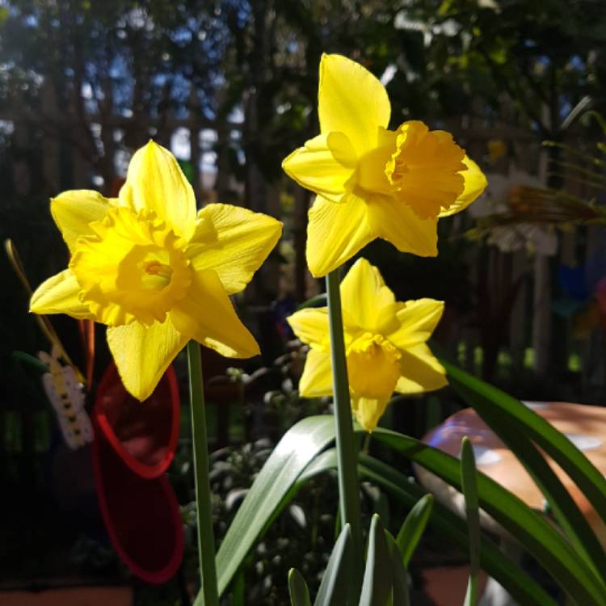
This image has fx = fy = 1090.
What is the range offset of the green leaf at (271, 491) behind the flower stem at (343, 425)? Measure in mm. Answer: 67 mm
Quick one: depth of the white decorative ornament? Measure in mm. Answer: 664 mm
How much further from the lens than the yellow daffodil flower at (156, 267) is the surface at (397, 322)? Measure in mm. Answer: 116 mm
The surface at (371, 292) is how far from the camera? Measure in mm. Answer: 549 mm
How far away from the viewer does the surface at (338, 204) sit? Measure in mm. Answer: 436 mm
